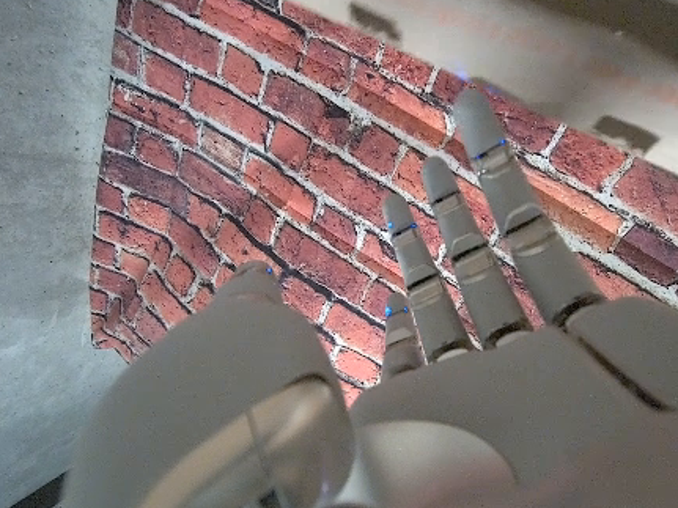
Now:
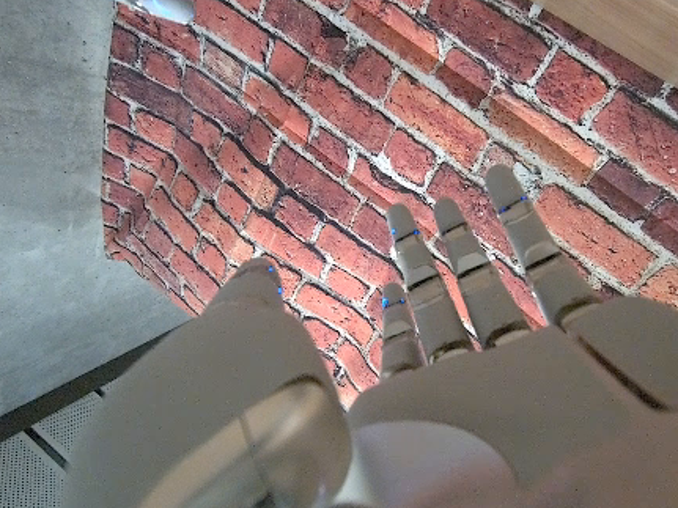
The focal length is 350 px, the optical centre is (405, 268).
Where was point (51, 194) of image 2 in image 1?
[34, 285]
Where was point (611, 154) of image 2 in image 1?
[636, 220]
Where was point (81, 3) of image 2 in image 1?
[75, 96]
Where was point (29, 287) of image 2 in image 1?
[4, 386]
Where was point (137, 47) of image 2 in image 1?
[132, 135]
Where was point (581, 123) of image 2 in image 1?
[601, 190]
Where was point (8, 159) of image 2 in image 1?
out of view
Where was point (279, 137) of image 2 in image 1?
[282, 217]
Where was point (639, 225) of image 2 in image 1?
[673, 290]
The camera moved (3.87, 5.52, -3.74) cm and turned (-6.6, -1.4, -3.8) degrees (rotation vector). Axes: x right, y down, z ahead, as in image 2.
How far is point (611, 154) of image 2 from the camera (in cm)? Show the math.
In image 1: (636, 220)
Lens distortion: small, but non-square pixels can throw off triangulation
Depth by eye ≈ 50.1 cm
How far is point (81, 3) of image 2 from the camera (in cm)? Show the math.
In image 1: (75, 96)
Lens distortion: small, but non-square pixels can throw off triangulation
Depth by eye ≈ 73.6 cm
